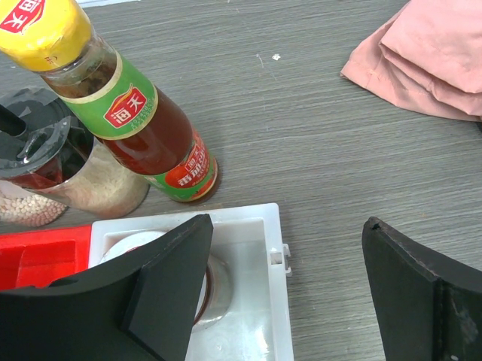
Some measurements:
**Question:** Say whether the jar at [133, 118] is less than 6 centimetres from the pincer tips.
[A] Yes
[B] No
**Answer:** B

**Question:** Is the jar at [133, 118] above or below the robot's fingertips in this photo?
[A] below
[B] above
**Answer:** B

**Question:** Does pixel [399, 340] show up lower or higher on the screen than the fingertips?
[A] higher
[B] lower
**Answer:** B

